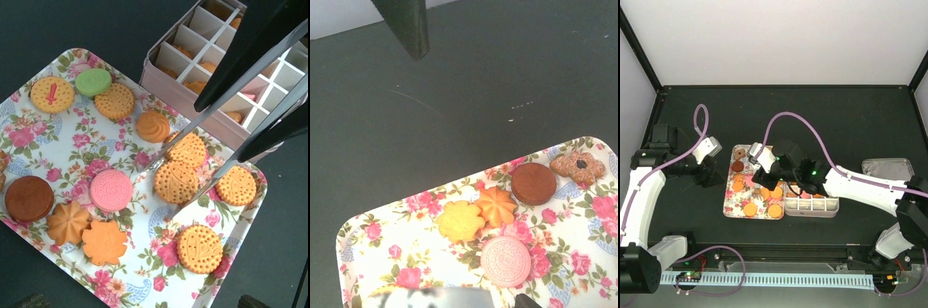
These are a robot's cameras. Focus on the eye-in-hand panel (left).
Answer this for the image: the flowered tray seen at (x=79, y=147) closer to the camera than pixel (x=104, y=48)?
Yes.

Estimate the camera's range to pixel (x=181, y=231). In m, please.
0.297 meters.

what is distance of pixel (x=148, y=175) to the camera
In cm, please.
31.4 centimeters.

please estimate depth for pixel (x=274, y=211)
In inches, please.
13.1 inches.

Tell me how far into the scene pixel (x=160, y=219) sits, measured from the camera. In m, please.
0.297 meters.

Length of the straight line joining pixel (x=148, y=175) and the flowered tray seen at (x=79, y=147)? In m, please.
0.084 meters.

